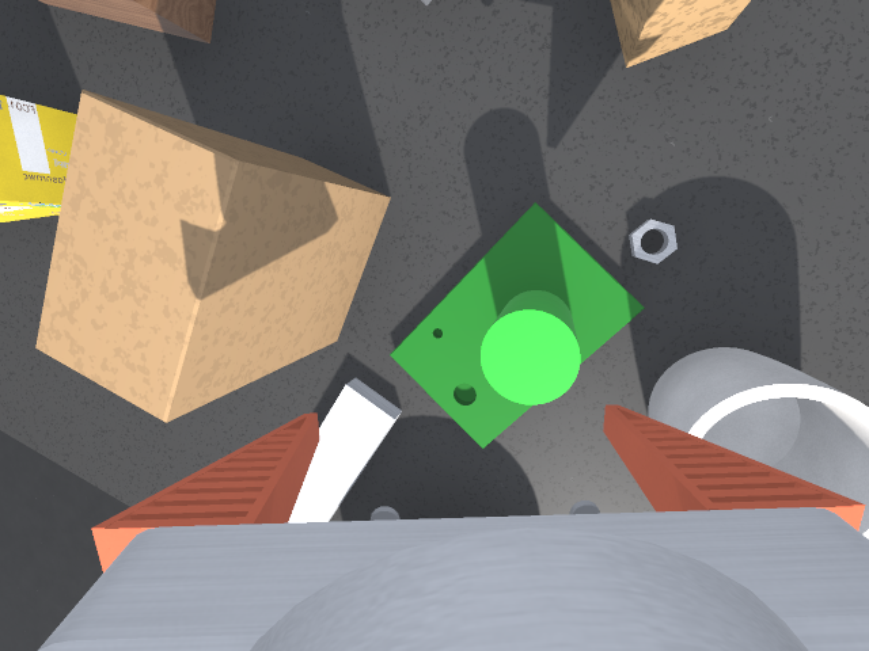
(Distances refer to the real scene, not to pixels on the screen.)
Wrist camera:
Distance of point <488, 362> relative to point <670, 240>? About 9.7 cm
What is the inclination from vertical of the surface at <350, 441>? About 90°
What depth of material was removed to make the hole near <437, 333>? About 0.6 cm
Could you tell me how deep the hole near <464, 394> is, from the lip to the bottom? About 0.6 cm
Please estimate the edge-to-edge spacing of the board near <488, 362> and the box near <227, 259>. About 3.0 cm
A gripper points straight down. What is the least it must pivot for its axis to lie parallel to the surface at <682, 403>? About 1°
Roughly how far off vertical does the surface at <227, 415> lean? About 90°
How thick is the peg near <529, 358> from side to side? About 3.2 cm
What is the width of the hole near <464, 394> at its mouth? About 1.1 cm
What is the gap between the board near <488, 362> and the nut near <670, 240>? About 1.2 cm
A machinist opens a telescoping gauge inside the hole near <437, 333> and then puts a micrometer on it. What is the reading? About 0.5 cm
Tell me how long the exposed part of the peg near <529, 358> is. About 5.8 cm
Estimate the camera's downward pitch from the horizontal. About 72°
